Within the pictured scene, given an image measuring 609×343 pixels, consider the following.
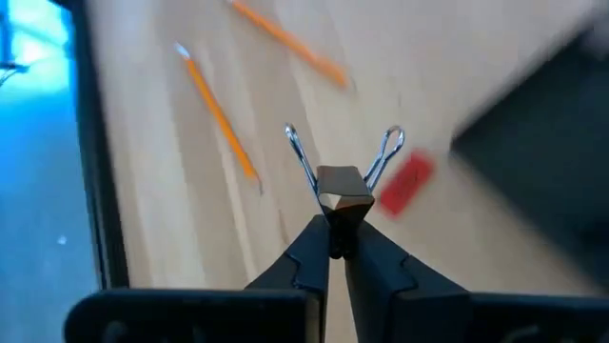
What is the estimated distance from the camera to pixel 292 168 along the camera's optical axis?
277mm

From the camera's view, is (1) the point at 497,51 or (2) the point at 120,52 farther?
(2) the point at 120,52

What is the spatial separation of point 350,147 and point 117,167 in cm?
28.0

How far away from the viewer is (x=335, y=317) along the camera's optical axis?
24.6cm

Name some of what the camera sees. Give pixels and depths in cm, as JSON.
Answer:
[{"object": "small binder clip", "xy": [343, 184], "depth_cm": 9.0}]

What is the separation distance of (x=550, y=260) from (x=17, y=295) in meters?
0.590

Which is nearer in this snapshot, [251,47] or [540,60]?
[540,60]

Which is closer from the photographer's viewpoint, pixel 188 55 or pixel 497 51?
pixel 497 51

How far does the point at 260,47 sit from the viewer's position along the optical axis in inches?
12.06

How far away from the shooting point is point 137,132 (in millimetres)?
356

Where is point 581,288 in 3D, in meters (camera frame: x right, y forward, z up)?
(0.173, 0.192, -0.071)

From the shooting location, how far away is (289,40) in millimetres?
294

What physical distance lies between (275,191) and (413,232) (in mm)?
122

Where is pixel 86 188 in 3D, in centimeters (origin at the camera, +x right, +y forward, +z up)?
(-25.8, 35.6, -1.5)

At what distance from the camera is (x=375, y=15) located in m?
0.265

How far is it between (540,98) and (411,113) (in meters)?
0.086

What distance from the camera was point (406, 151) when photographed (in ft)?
0.795

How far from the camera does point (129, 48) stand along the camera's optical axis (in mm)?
380
